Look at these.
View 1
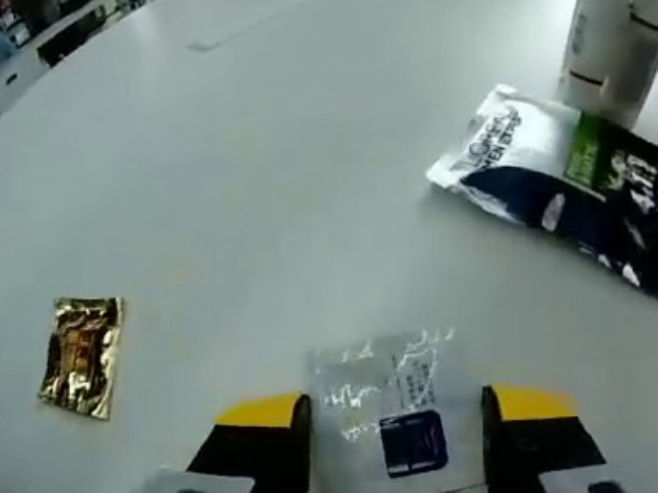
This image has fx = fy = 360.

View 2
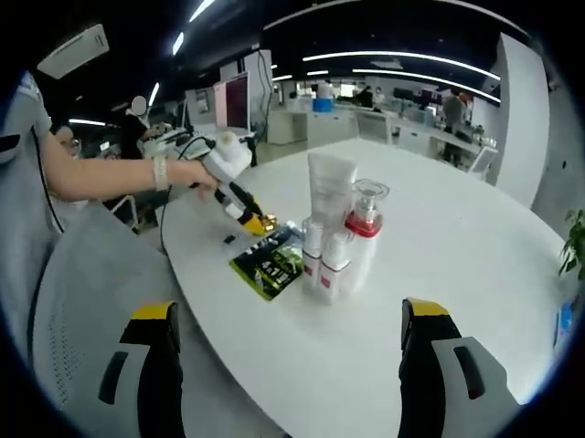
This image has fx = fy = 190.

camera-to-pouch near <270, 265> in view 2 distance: 12.6 in
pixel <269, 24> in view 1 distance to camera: 14.1 in
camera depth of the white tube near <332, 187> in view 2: 8.2 in
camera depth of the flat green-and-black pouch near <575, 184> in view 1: 6.1 in
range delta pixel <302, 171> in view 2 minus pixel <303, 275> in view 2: 15.7 in
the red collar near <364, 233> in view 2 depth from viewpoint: 7.5 in
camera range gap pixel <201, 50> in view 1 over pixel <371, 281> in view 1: 7.9 in
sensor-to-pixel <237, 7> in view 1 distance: 17.3 in
